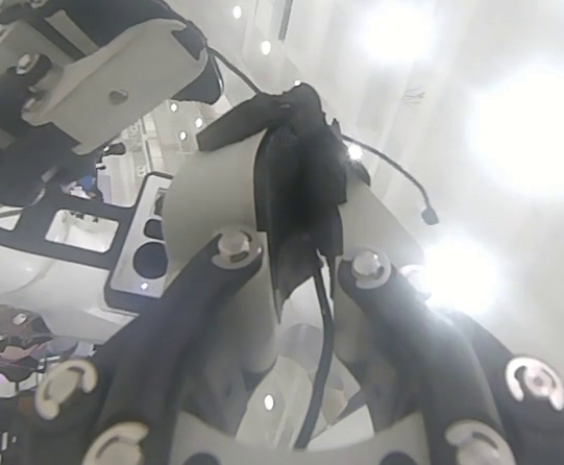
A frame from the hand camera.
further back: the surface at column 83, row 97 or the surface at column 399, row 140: The surface at column 399, row 140
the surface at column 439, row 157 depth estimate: 592 cm
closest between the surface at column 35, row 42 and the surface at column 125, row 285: The surface at column 35, row 42
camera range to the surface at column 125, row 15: 14 cm
